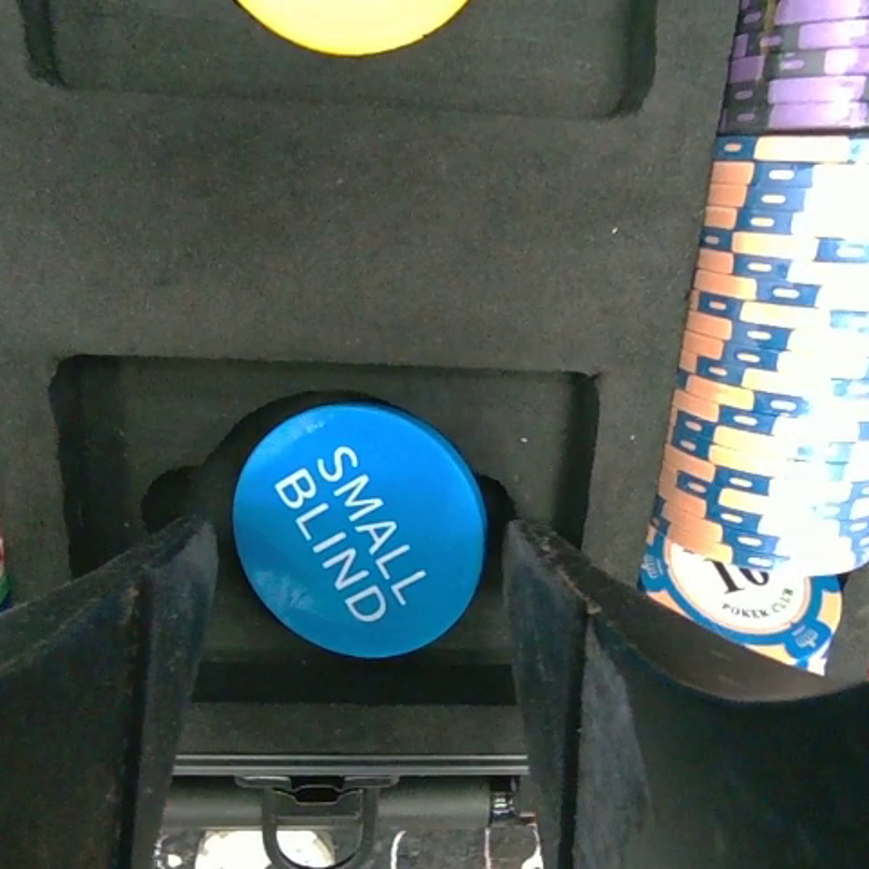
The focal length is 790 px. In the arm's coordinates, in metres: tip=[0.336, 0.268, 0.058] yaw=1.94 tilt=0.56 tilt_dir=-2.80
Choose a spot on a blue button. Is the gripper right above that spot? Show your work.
Blue button: at (357, 502)
Where the gripper would land: (352, 535)
Error right in the image ~ 0.001 m
Error up in the image ~ 0.014 m
Image right, in the arm's axes = (cos(yaw), sin(yaw)) = (cos(1.94), sin(1.94)) = (-0.361, 0.933)
Image up, in the arm's axes = (-sin(yaw), cos(yaw)) = (-0.933, -0.361)
Move = error right * image right + error up * image up = 0.001 * (-0.361, 0.933) + 0.014 * (-0.933, -0.361) = (-0.013, -0.004) m
Target = tip + move = (0.336, 0.268) + (-0.013, -0.004) = (0.323, 0.264) m
Distance to move = sqrt((-0.013)**2 + (-0.004)**2) = 0.014 m
Lined up (within 0.02 m)? 0.014 < 0.02, so yes
